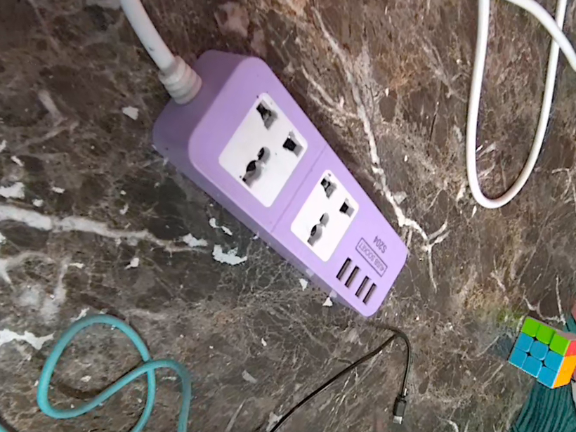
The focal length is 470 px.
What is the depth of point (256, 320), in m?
0.270
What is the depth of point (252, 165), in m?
0.205
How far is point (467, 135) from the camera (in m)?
0.351
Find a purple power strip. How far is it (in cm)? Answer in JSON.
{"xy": [244, 141], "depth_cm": 19.2}
